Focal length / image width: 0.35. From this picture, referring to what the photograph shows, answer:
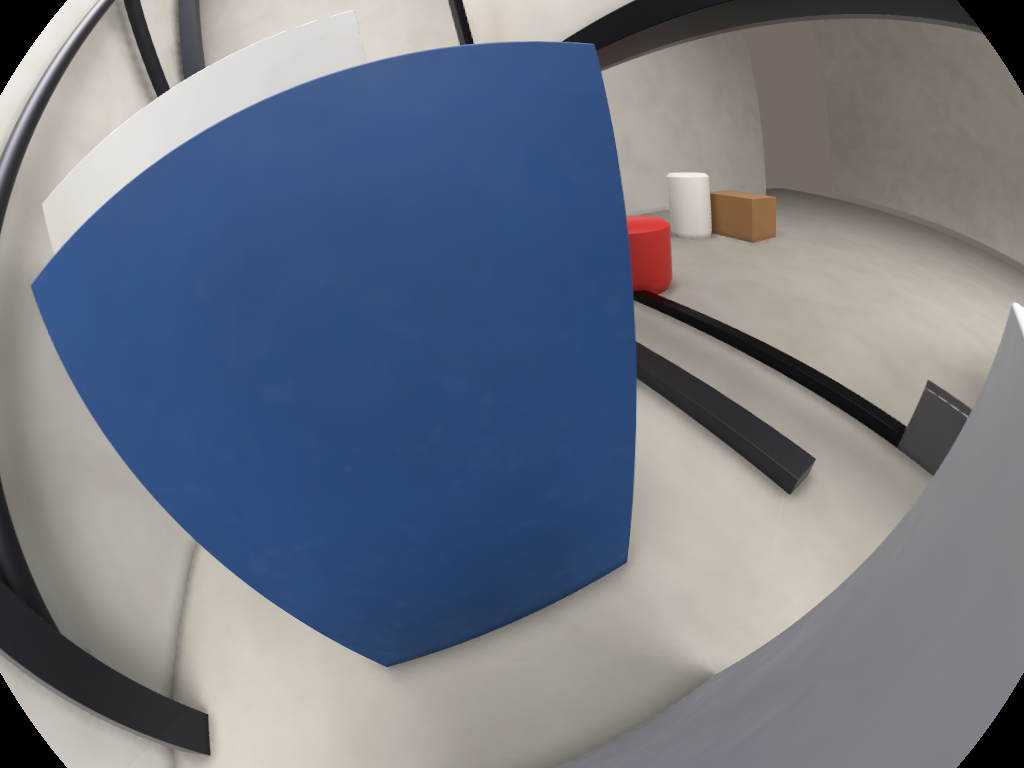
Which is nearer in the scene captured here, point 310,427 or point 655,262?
point 310,427

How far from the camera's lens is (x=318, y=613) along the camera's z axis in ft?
1.016

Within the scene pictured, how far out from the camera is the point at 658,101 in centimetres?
248.5

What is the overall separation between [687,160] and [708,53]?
1.568 meters

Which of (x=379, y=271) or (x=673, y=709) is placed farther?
(x=673, y=709)

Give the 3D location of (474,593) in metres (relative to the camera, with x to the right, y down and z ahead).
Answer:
(-0.047, 0.264, 0.392)

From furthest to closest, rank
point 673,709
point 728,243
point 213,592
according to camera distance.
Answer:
point 728,243, point 213,592, point 673,709

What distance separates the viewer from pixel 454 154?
0.579 feet

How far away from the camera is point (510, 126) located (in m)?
0.179

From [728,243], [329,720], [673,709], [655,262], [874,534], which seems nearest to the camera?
[673,709]

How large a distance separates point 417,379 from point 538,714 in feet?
1.621

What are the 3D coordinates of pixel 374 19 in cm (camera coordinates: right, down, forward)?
(-98.8, -262.0, 142.7)

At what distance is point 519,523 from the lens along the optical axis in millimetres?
352

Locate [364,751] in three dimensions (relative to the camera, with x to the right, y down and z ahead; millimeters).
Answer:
(-228, 567, 298)

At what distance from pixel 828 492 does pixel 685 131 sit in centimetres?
382.3

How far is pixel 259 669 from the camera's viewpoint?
406 millimetres

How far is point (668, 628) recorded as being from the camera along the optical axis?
0.412m

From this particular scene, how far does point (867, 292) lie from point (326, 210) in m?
2.077

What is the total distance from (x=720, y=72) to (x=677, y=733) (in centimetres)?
508.5

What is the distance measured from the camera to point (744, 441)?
618 mm

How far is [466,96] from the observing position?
160 millimetres

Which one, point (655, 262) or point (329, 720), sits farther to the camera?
point (655, 262)

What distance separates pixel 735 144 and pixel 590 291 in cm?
477.0
